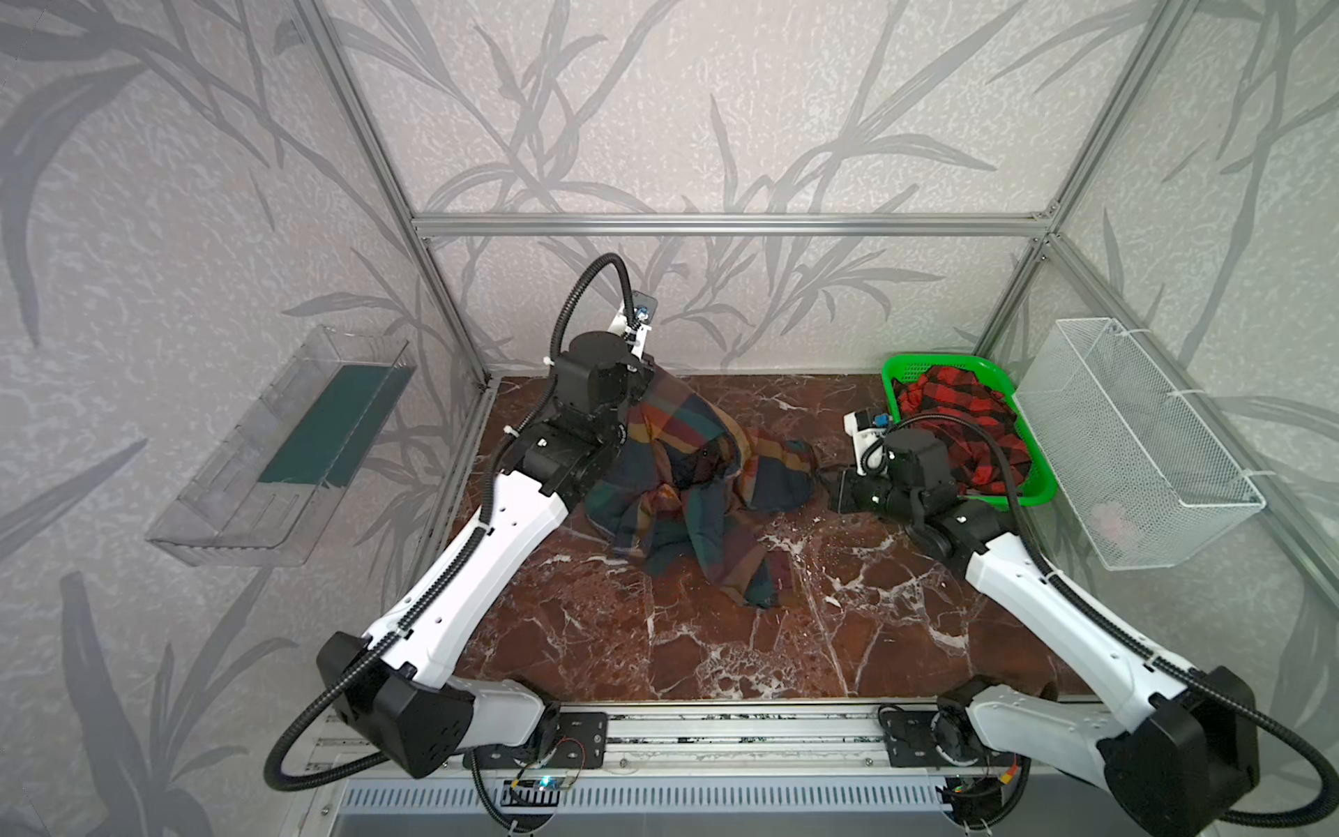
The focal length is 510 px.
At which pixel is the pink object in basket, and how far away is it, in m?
(1109, 519), 0.756 m
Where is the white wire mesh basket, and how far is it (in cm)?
(1127, 479), 80.7 cm
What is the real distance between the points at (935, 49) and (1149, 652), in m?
0.83
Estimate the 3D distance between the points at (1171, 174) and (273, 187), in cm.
126.5
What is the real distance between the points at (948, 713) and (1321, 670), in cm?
39.6
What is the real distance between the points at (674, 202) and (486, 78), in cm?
34.9
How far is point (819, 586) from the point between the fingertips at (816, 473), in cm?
23.7
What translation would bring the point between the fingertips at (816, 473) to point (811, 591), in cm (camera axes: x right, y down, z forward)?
1.3, 21.8, 10.2
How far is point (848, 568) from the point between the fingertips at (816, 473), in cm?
24.6
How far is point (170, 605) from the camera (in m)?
0.56
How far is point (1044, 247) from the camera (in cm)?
98.3
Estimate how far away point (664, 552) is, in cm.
93.4
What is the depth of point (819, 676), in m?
0.82
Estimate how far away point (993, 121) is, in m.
0.86
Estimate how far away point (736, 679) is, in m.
0.82
